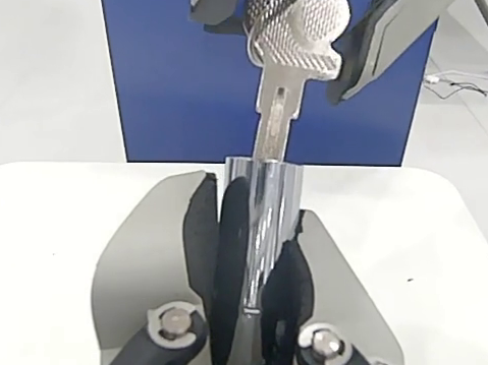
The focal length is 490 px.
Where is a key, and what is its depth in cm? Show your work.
Position in the image: (291, 27)
Opposite edges: (250, 56), (339, 56)
Size in pixels = 339 - 250 = 89 px
Actual size ≈ 2.1 cm
Depth = focal length × actual size / size in pixels = 490 × 2.1 / 89 = 11.6 cm
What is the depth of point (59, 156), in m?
1.75
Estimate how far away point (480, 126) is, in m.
2.06
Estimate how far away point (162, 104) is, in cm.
65.7
